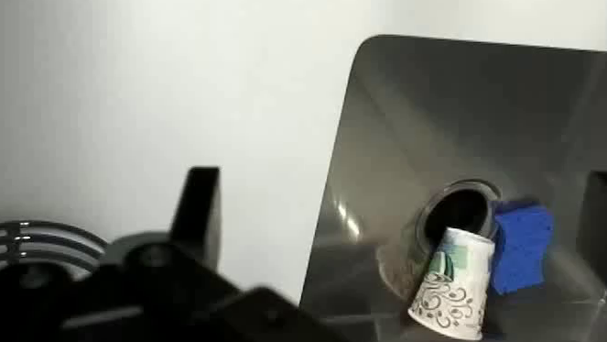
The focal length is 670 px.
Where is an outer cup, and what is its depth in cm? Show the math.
Location: (445, 309)
Endpoints: (426, 273), (485, 292)
Apparent size = sqrt((485 - 426)^2 + (292 - 273)^2) = 62 px
Actual size: about 7.4 cm
Distance = focal length * actual size / apparent size = 670 * 7.4 / 62 = 80.0 cm
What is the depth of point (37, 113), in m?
0.426
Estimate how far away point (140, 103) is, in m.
0.443
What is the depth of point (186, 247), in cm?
12.4
